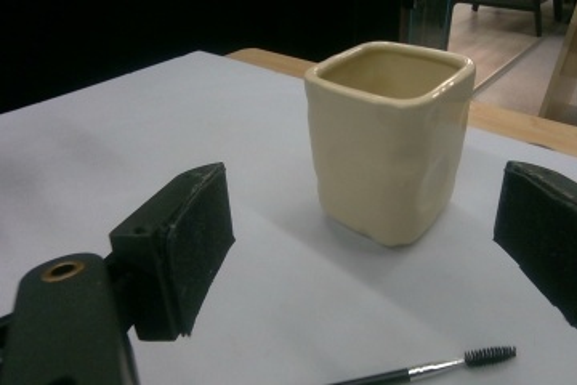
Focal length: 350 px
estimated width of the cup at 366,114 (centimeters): 10
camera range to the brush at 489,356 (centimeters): 17
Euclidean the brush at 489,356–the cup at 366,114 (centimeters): 14
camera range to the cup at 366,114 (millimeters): 176
